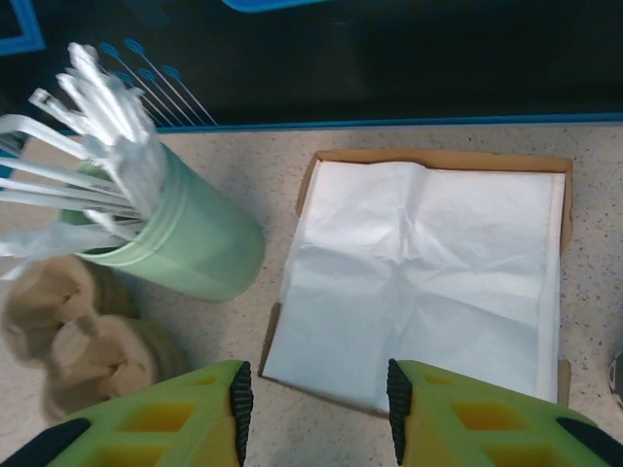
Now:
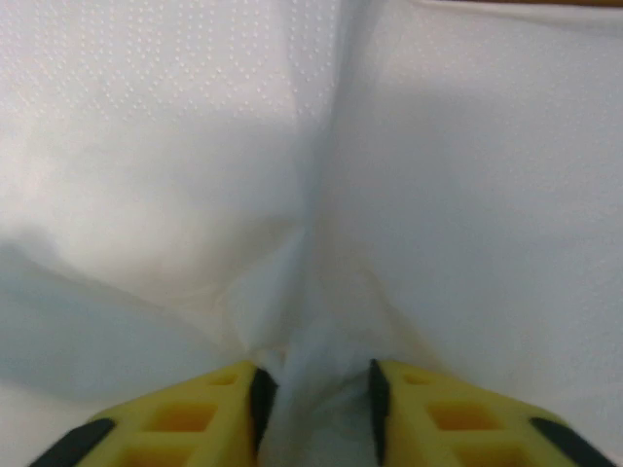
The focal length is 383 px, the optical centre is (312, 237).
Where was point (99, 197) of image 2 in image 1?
[357, 225]
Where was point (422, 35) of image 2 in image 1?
[443, 181]
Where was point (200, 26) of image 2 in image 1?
[384, 183]
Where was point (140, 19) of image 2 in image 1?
[368, 182]
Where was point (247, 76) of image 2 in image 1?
[396, 194]
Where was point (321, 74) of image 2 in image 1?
[414, 193]
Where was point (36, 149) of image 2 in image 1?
[341, 214]
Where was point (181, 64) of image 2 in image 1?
[379, 192]
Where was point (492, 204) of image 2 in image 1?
[463, 223]
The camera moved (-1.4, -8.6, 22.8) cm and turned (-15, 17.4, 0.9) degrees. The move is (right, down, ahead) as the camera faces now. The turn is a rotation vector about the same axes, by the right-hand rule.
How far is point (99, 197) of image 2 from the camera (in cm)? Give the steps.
Same point in image 1: (357, 225)
Lens distortion: small
Corrected for the turn = (357, 225) rotated by (15, -17.4, -0.9) degrees = (237, 120)
Shift in x = 237 - 99 = 138 px
Pixels from centre = 237 - 312 = -75 px
Depth = (focal length * move right - pixels from centre * move ahead) / shift = (383 * (-1.4) - (-75) * 22.8) / 138 = (-536.2 - (-1710)) / 138 = 1173.8 / 138 = 8.5 cm
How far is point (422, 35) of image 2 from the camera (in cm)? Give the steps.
Same point in image 1: (443, 181)
Lens distortion: small
Corrected for the turn = (443, 181) rotated by (15, -17.4, -0.9) degrees = (325, 76)
Shift in x = 325 - 422 = -97 px
Pixels from centre = 325 - 312 = 13 px
Depth = (focal length * move right - pixels from centre * move ahead) / shift = (383 * (-1.4) - 13 * 22.8) / (-97) = (-536.2 - 296.4) / (-97) = -832.6 / (-97) = 8.6 cm
